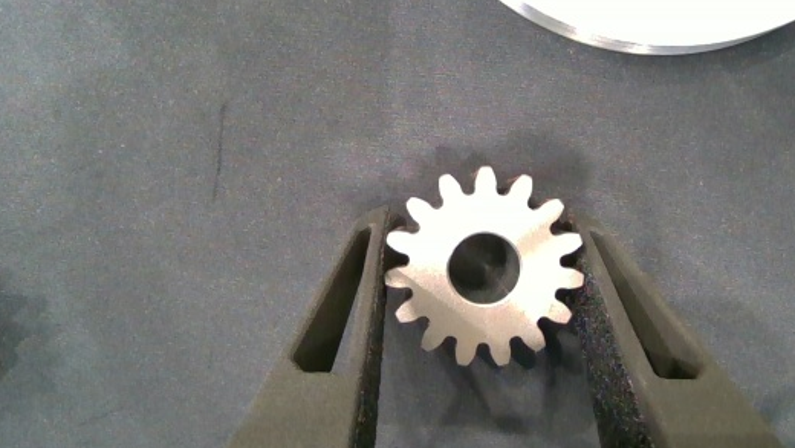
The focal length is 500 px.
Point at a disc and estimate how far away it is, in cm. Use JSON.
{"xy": [629, 9], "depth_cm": 11.7}
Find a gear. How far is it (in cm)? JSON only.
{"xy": [483, 274], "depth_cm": 12.7}
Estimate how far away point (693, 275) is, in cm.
13.1
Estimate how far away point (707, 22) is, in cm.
11.7
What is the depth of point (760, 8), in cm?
11.7
